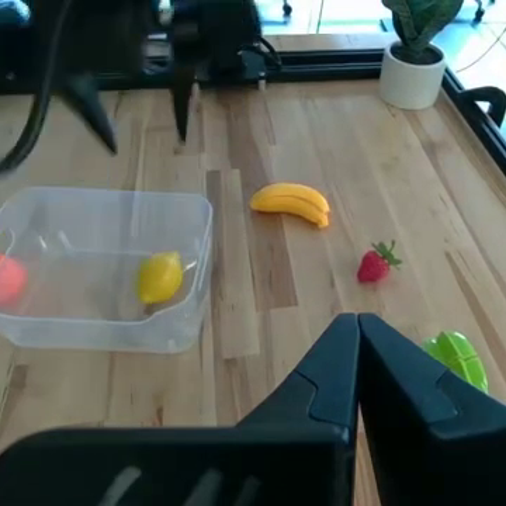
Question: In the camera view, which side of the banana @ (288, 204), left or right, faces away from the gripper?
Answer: Left.

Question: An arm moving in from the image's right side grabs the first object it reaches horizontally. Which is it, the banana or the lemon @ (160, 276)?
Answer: The banana.

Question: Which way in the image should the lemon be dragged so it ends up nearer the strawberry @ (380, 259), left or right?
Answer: Right.

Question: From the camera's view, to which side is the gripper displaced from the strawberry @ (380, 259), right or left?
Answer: Left.

